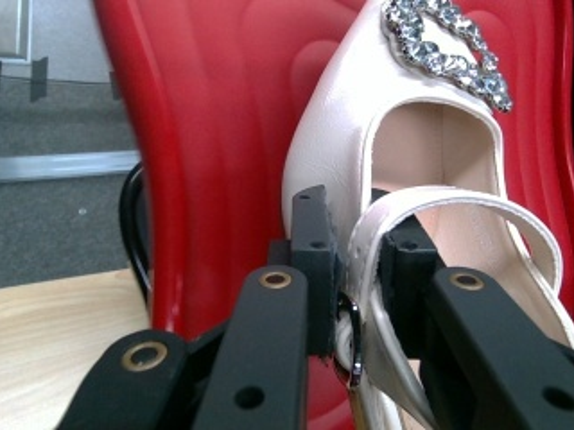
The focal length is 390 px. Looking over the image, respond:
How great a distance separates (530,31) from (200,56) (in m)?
0.209

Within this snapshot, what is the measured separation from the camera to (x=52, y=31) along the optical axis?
1560 millimetres

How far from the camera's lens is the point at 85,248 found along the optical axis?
3.799 ft

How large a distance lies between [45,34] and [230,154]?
5.814 feet

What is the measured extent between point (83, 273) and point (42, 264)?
108 mm

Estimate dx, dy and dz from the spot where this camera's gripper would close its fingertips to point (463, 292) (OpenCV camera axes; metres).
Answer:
(0.017, 0.012, -0.042)

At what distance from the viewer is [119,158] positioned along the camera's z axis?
133.7 centimetres

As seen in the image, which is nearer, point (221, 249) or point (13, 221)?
point (221, 249)

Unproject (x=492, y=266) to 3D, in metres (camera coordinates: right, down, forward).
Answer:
(0.086, 0.021, 0.158)

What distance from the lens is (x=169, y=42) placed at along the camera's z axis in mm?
152

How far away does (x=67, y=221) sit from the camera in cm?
118.5

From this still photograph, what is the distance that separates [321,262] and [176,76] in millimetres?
109

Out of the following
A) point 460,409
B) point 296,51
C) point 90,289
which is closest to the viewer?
point 460,409

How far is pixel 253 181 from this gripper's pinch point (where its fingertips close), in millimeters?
68

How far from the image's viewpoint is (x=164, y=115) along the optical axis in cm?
14.9

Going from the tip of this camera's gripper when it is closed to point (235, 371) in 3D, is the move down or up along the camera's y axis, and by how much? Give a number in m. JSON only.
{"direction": "down", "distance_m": 0.020}

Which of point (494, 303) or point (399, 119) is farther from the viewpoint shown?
point (399, 119)

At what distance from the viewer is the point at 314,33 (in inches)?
7.03

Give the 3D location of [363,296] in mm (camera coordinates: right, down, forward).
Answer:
(17, 19, 88)

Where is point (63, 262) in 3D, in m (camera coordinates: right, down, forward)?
(-0.626, 0.134, 1.123)

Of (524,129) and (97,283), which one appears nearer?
(524,129)

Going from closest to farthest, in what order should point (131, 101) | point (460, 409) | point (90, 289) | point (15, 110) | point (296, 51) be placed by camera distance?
point (460, 409) < point (131, 101) < point (296, 51) < point (90, 289) < point (15, 110)

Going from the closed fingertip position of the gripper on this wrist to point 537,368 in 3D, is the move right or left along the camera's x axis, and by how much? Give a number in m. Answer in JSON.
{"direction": "right", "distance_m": 0.019}

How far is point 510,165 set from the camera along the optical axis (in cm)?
23.5

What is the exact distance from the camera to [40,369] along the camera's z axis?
42.6cm

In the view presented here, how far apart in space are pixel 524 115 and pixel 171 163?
21.7 centimetres

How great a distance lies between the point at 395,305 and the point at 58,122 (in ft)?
5.017
